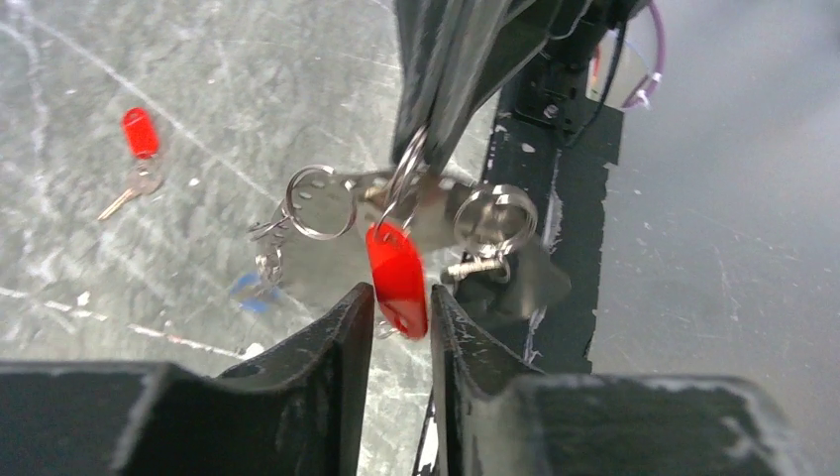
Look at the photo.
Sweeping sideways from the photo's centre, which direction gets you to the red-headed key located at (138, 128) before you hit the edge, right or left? left
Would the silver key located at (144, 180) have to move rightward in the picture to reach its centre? yes
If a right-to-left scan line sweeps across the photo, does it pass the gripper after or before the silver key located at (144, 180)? before
